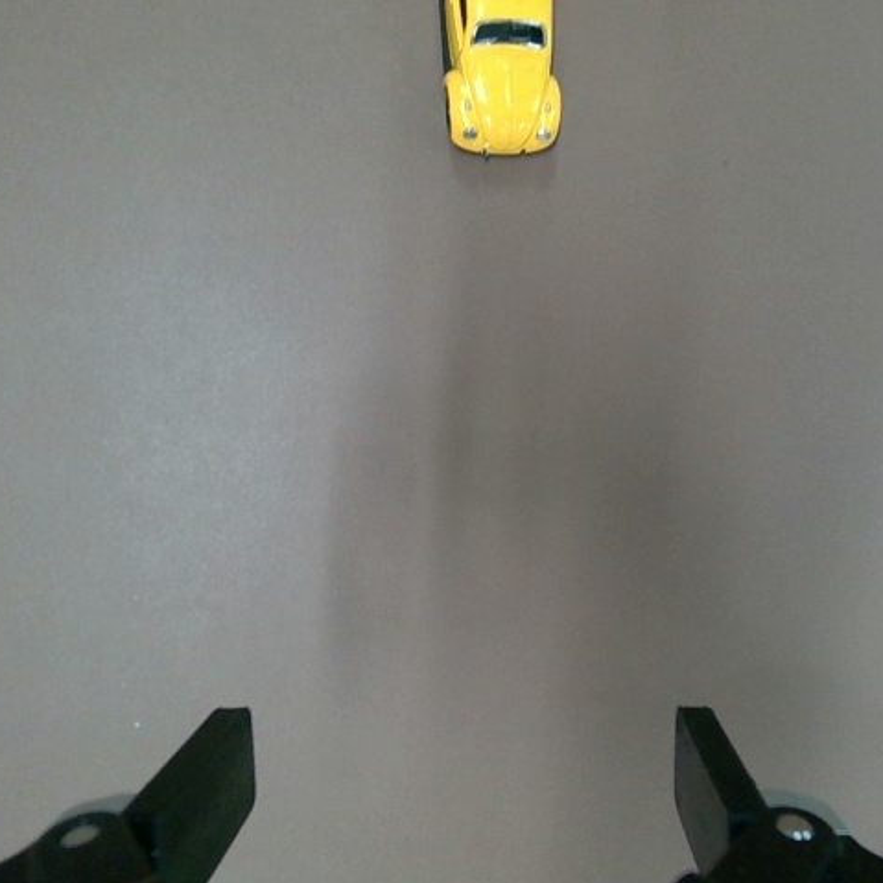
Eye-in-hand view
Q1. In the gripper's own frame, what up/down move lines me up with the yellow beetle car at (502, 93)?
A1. Up 19.4cm.

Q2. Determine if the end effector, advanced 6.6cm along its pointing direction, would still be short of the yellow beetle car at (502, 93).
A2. Yep.

